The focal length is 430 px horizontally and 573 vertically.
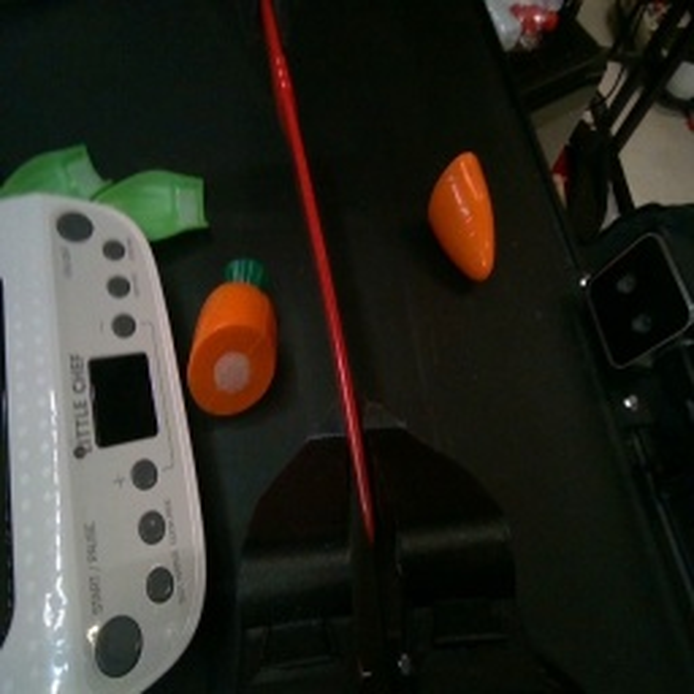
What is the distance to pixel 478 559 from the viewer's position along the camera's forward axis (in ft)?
0.231

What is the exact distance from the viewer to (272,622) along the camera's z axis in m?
0.071

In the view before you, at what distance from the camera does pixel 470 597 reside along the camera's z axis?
70 millimetres

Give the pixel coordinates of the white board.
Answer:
(96, 437)

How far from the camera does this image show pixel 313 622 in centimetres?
7.1
